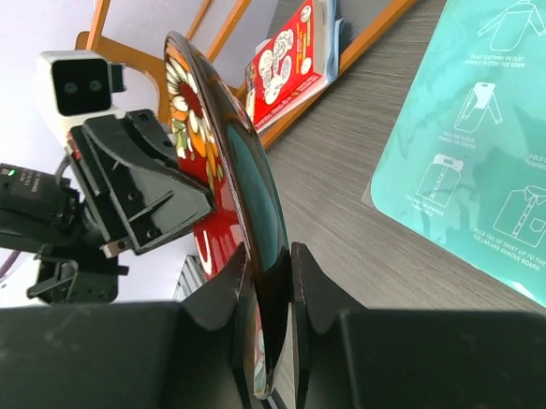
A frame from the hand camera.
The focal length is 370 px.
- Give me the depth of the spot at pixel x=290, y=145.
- Its depth is about 0.572 meters.
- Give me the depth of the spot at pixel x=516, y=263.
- Its depth is about 0.269 meters.
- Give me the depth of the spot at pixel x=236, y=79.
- Its depth is about 0.719 meters.
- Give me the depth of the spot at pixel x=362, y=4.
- Its depth is about 0.466 meters.
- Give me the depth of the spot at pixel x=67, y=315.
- Its depth is about 0.034 meters.
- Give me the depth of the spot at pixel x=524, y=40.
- Its depth is about 0.292 meters.
